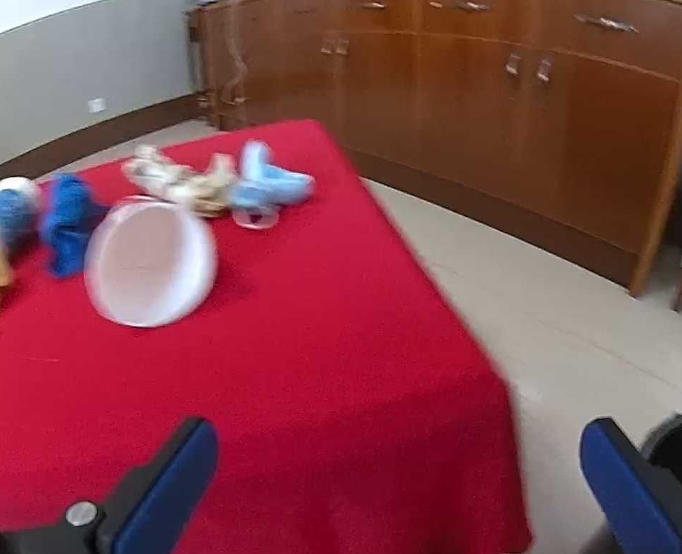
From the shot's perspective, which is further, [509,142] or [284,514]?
[509,142]

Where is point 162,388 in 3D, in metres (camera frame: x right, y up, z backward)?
(-0.091, -0.054, -0.201)

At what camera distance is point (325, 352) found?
8.36 inches

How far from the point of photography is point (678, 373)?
70.2cm

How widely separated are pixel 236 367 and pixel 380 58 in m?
1.32

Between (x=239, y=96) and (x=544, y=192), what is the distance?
1.62 meters

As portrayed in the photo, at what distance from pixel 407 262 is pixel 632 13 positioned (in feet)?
2.90

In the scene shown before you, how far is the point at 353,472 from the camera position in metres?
0.19

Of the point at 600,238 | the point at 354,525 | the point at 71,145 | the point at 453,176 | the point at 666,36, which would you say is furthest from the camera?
the point at 71,145

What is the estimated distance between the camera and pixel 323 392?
0.627 feet

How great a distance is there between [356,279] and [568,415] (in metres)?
0.61

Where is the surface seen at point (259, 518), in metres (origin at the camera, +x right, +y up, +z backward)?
(-0.044, -0.119, -0.191)

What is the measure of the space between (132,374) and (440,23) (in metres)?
1.20

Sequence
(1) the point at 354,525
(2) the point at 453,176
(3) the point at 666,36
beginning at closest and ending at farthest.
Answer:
1. (1) the point at 354,525
2. (3) the point at 666,36
3. (2) the point at 453,176

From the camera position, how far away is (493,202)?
46.80 inches

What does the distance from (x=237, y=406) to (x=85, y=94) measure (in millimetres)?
2817

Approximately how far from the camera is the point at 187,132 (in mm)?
2489

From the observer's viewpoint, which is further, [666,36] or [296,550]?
[666,36]

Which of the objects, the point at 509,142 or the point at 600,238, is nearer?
the point at 600,238

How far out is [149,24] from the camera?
7.314 feet

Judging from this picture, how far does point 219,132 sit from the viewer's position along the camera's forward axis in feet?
7.86

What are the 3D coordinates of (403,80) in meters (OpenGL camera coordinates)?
(0.179, 0.615, -1.249)

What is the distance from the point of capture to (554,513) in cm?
52.0
